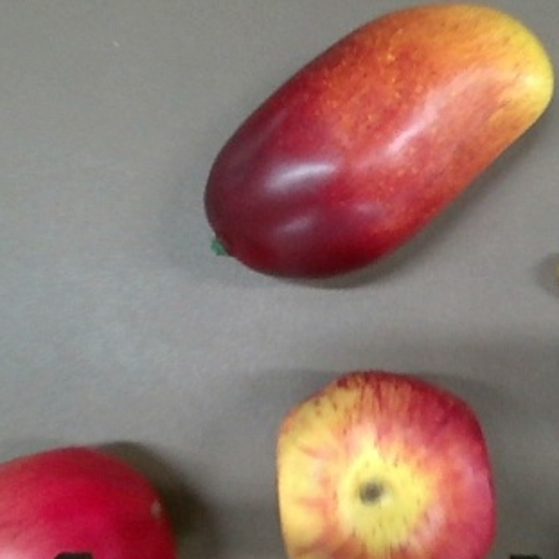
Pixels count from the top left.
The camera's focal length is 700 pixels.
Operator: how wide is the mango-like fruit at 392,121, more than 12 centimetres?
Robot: no
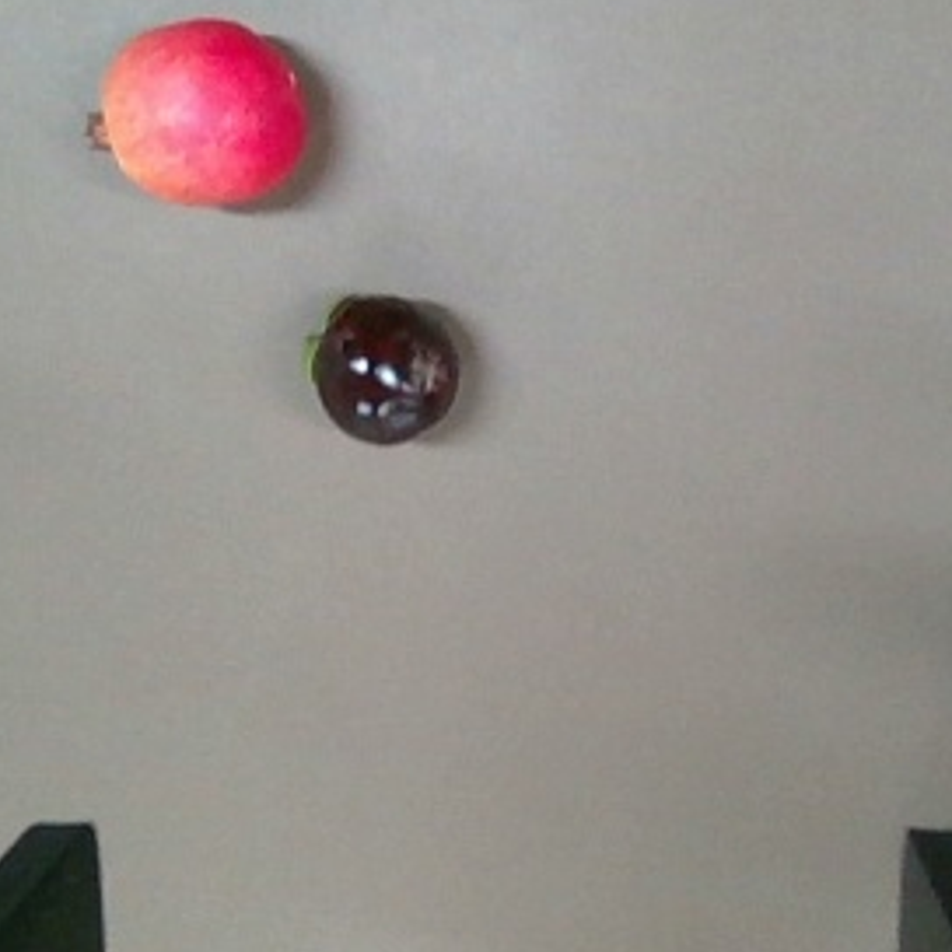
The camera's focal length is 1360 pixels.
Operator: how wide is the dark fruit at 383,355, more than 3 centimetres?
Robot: yes
